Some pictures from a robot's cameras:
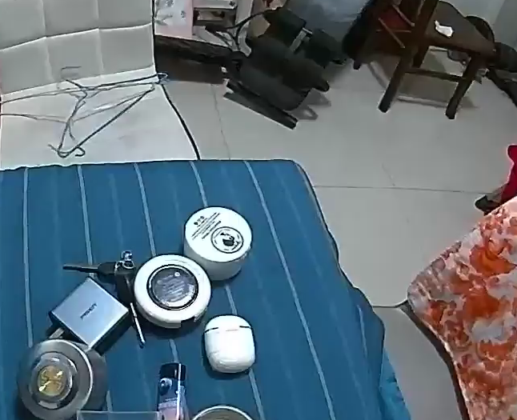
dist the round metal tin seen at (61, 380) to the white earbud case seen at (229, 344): 6.1 in.
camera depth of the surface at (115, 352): 16.6 in.
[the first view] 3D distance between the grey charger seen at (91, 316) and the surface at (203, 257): 4.8 in.
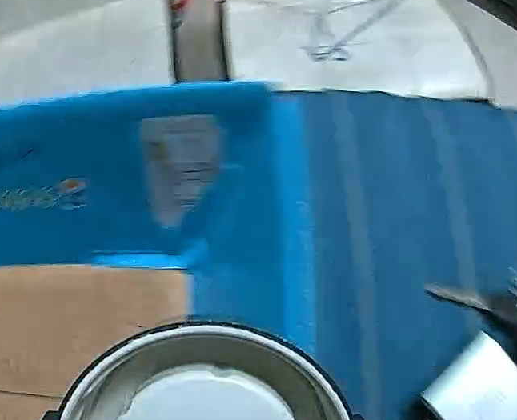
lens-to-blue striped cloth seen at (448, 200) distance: 11.8 in.
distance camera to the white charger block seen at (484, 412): 8.6 in.
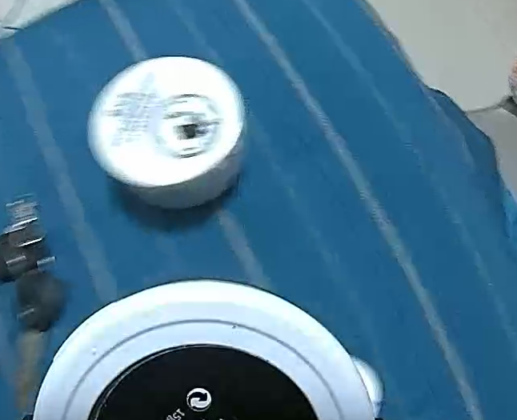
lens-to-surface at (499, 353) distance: 8.3 in.
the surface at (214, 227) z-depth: 9.3 in.
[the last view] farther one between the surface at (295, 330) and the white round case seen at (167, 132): The white round case seen at (167, 132).
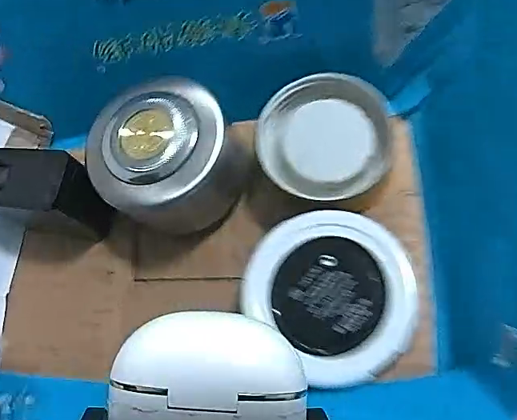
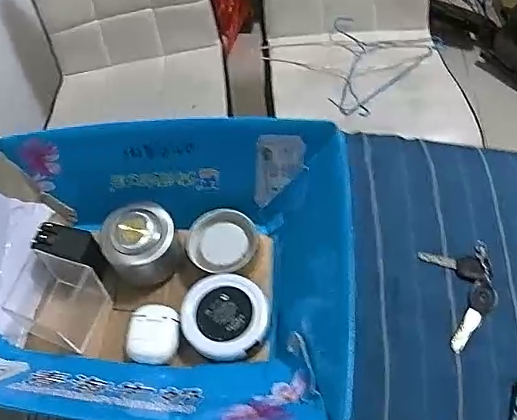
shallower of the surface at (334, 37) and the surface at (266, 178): The surface at (266, 178).
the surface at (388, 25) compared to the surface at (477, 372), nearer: The surface at (477, 372).
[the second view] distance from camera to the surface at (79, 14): 35.0 in.
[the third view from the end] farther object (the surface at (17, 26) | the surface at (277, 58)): The surface at (17, 26).
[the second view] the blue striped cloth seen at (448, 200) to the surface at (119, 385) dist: 10.1 in.
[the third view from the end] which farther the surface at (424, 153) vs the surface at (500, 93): The surface at (500, 93).
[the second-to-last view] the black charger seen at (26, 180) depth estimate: 8.5 in.
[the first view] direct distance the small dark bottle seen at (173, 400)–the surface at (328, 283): 8.3 in.
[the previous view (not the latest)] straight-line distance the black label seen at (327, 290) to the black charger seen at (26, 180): 5.8 in.
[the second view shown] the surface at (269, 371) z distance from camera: 4.0 in.
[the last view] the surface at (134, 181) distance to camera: 17.8 in.
